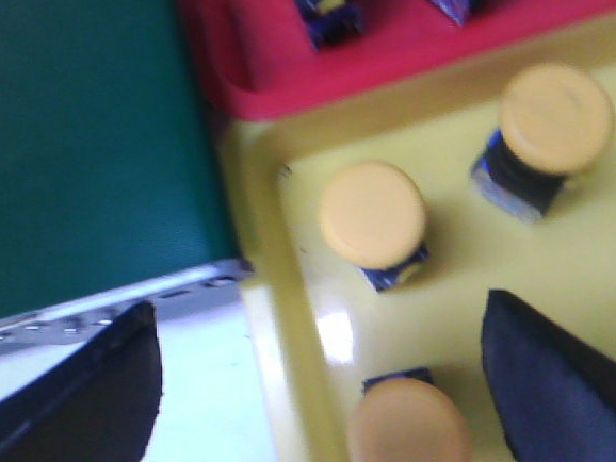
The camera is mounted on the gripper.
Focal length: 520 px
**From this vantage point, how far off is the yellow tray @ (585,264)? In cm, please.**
24.3 cm.

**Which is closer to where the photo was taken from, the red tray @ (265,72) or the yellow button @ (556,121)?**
The yellow button is nearer.

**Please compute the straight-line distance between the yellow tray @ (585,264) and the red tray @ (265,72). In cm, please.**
That's roughly 18.5 cm.

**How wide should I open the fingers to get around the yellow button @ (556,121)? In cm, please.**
Maybe 3.9 cm.

